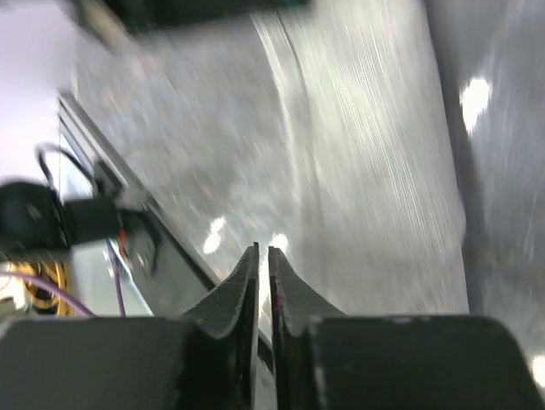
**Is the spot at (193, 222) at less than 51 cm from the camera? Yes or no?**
Yes

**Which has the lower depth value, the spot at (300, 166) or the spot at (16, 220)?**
The spot at (300, 166).

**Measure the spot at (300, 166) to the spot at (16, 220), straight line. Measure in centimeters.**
approx 29.8 cm

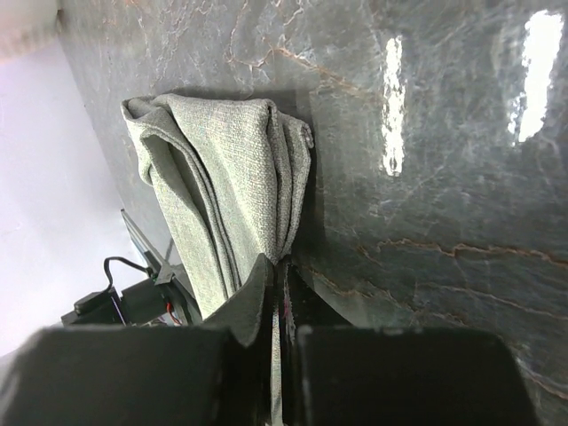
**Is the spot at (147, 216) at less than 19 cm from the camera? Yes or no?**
No

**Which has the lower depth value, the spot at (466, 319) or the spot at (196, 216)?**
The spot at (466, 319).

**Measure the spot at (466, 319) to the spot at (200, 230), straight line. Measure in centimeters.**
approx 16.5 cm

